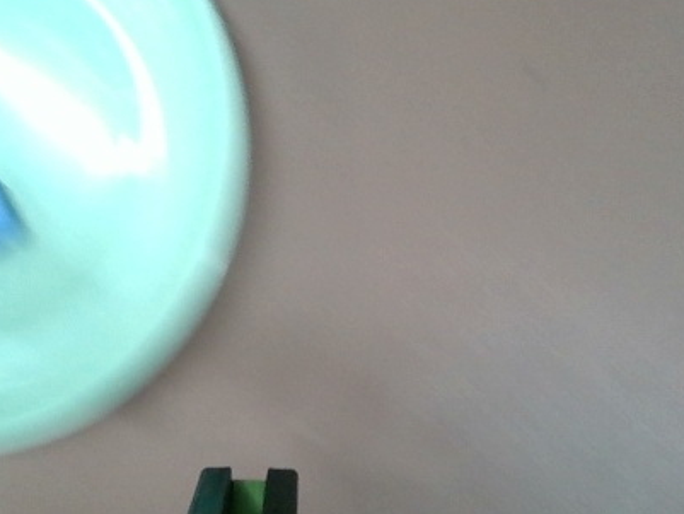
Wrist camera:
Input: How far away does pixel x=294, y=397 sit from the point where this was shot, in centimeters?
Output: 23.6 centimeters
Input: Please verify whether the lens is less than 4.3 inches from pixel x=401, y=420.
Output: No
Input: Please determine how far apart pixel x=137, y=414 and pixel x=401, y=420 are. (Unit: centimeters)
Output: 9.5 centimeters
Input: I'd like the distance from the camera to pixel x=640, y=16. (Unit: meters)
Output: 0.246 meters
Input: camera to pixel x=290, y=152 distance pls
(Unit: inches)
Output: 9.2 inches
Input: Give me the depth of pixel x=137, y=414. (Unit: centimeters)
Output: 23.0 centimeters
